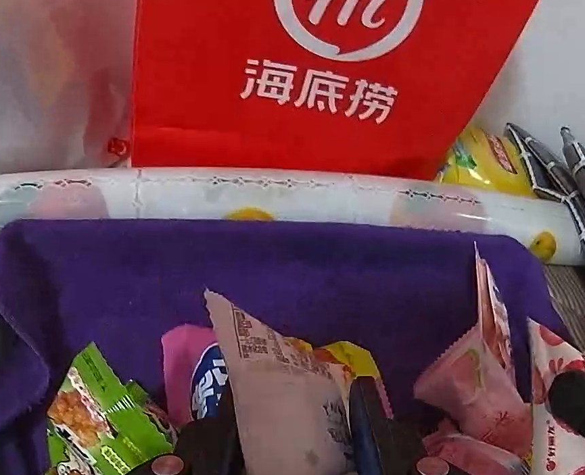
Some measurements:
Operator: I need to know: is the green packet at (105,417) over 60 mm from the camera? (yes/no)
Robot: Yes.
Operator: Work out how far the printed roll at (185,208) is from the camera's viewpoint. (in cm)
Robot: ~21.4 cm.
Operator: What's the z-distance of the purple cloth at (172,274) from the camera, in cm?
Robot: ~21.7 cm.
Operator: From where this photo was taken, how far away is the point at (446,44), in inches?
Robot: ~8.9 in.
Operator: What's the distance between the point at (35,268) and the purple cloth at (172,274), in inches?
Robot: ~3.0 in.
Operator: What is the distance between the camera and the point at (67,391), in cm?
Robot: ~10.5 cm.
